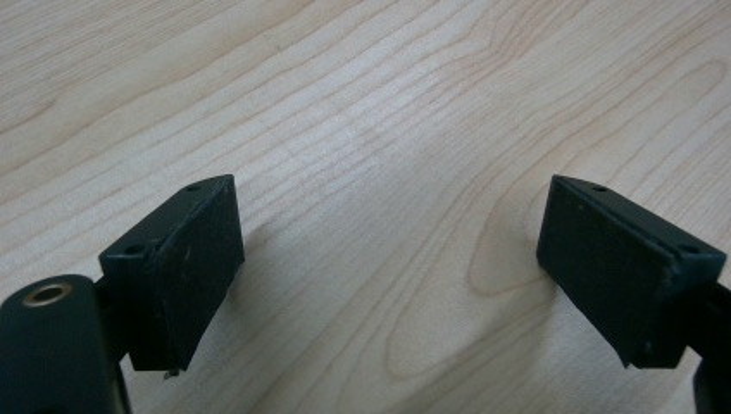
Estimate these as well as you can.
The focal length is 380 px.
Q: camera to the surface at x=493, y=216 distance pls
A: Around 10.7 cm.
Q: Compute the depth of the surface at x=702, y=185 in camera coordinates.
A: Roughly 11.1 cm from the viewpoint.
Q: What's the z-distance of the surface at x=449, y=33 from the camera?
A: It's about 13.4 cm away.
Q: Is the surface at x=45, y=61 at less than 6.5 cm from the camera? Reply YES or NO.
A: NO.
Q: From this vantage point, how far off is the surface at x=559, y=81?
A: Close to 12.6 cm.
